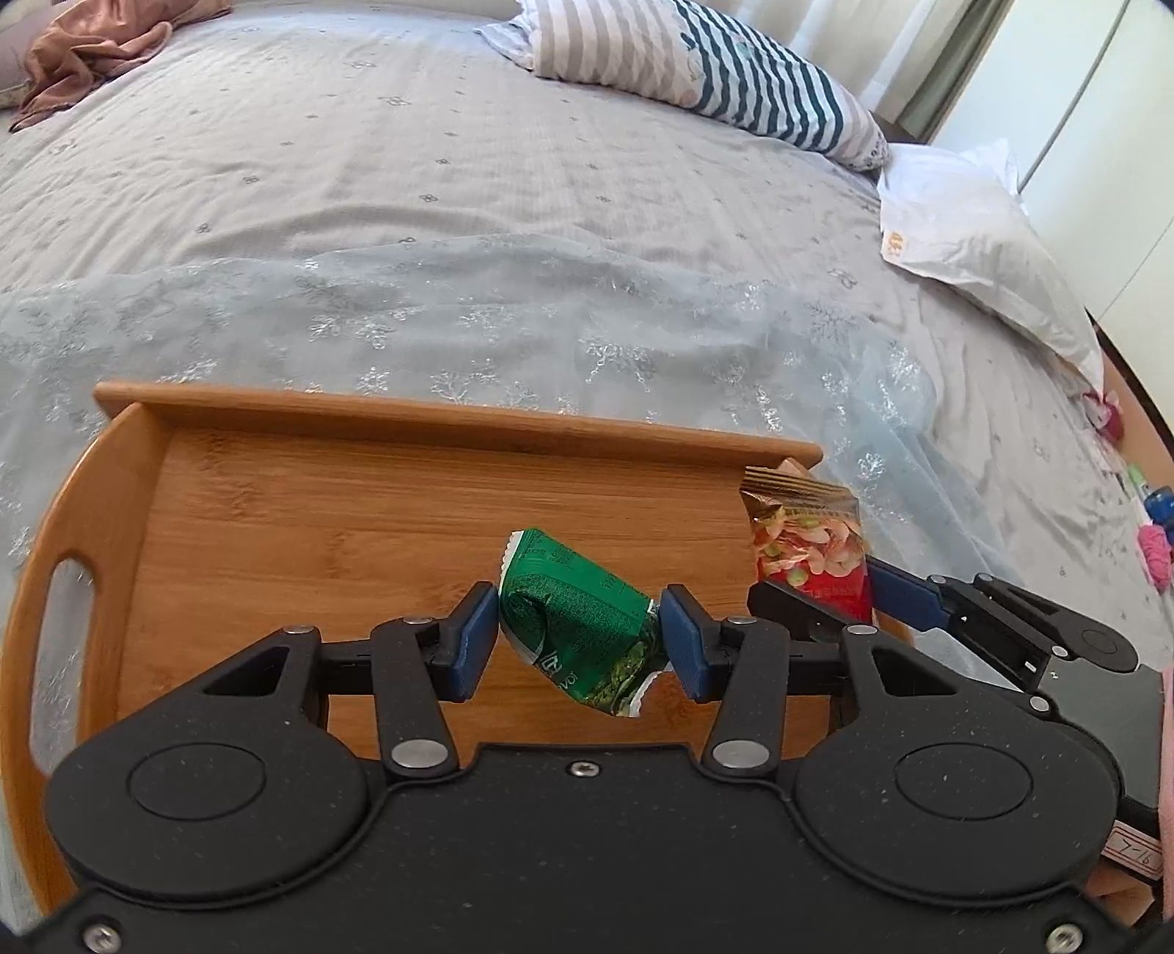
Is the green snack packet @ (572, 617)'s width under 20 millimetres? Reply YES or NO.
Answer: NO
Who's closer to the camera, the green snack packet @ (572, 617) or the wooden tray @ (221, 514)?
Answer: the green snack packet
Next: overall length of the green snack packet @ (572, 617). Use millimetres.
Answer: 49 millimetres
